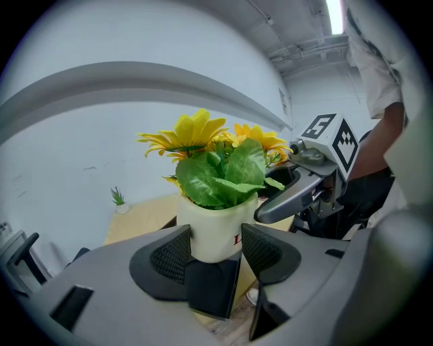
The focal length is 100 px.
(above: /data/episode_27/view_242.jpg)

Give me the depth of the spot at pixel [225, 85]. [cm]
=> About 64.4 centimeters.
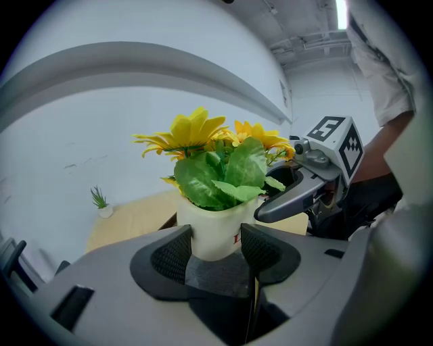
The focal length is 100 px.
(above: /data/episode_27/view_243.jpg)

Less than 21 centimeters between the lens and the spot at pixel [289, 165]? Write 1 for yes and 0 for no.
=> 1
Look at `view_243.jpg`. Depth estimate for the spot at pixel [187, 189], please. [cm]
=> About 9.6 centimeters.
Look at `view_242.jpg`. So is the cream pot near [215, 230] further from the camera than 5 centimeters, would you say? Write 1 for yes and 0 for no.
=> 1
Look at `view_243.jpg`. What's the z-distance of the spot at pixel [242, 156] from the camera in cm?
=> About 9.7 centimeters.
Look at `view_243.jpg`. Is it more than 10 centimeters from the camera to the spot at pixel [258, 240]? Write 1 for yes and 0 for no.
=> 0
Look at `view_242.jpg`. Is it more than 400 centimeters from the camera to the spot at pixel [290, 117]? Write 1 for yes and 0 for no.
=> 0
